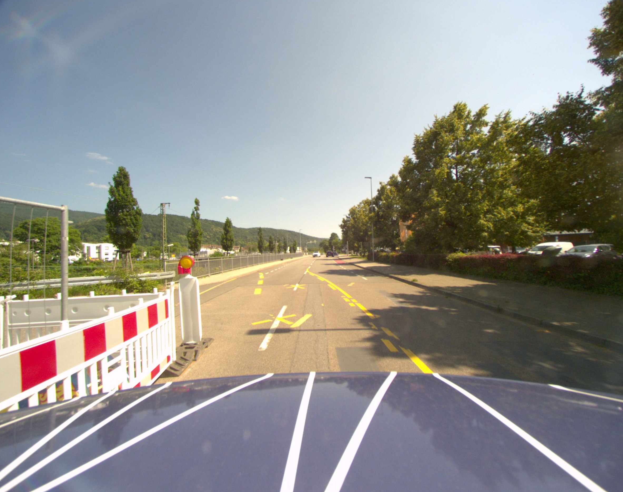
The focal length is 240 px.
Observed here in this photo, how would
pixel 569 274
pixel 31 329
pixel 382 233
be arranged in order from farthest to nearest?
pixel 382 233, pixel 569 274, pixel 31 329

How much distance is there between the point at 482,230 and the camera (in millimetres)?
13498

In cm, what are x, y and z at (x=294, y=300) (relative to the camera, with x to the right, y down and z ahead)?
(-59, 191, 825)

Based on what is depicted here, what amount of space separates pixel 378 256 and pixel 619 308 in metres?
21.5

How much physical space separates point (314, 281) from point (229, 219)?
17241 mm

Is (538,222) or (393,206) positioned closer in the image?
(538,222)

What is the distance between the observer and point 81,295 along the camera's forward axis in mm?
8911

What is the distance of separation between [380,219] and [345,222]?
16556 millimetres

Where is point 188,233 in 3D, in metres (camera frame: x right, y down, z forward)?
(-9.81, -0.99, 19.21)

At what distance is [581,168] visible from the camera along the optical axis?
20.9 feet

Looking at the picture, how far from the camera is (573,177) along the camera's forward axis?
650 cm

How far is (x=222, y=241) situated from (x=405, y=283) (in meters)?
20.6

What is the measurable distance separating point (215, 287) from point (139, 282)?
3.15m

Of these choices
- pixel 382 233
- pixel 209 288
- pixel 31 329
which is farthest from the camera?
pixel 382 233

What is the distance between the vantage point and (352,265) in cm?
2729

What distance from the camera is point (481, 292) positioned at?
823cm

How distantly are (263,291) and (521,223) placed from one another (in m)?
16.2

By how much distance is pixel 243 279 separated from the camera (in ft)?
52.5

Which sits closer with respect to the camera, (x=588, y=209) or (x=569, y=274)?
(x=588, y=209)

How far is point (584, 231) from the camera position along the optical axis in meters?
6.96

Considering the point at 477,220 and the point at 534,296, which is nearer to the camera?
the point at 534,296

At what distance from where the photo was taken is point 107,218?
1195cm

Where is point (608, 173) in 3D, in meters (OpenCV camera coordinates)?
(7.11, -1.73, 5.75)
